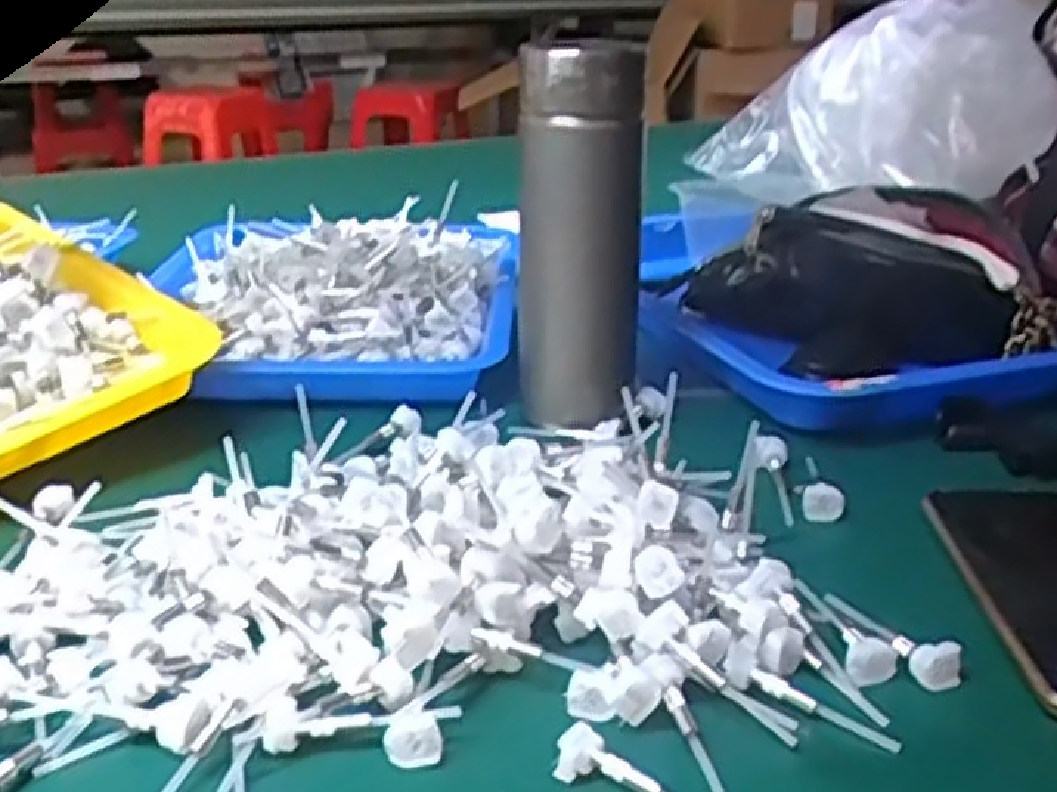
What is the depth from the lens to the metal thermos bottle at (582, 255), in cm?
60.2
